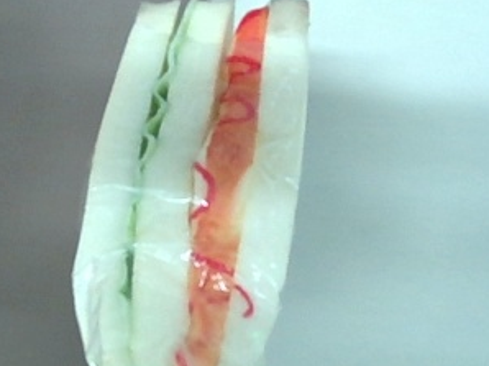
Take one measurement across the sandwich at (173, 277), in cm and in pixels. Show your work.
True size ≈ 4.5 cm
Opposite edges: (77, 260), (279, 296)
Size in the image = √((279 - 77)² + (296 - 260)²) = 205 px
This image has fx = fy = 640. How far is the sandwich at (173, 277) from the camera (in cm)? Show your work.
Distance = focal length · true size / size in the image = 640 · 4.5 / 205 = 14.0 cm
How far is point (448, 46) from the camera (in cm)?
29.3
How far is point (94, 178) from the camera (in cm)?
14.7
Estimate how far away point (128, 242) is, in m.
0.140
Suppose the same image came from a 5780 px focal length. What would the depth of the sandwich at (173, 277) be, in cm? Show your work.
Distance = focal length · true size / size in the image = 5780 · 4.5 / 205 = 126.9 cm
